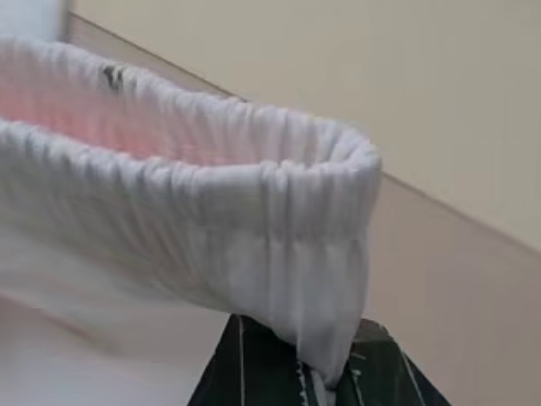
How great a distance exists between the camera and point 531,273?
265mm

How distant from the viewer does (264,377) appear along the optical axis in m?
0.07

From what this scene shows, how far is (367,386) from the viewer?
0.07 meters

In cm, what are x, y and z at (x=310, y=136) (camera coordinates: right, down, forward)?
(0.4, -0.7, 7.6)

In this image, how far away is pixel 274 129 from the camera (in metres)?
0.08

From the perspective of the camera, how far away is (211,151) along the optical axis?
81mm

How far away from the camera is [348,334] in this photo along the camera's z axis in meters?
0.07

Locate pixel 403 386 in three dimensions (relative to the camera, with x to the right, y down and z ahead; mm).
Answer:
(13, 18, 66)

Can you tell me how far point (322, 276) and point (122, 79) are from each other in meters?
0.04

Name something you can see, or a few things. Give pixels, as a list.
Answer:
- shorts (141, 214)

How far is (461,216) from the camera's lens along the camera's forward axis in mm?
284

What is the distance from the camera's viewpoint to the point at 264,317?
0.232 feet
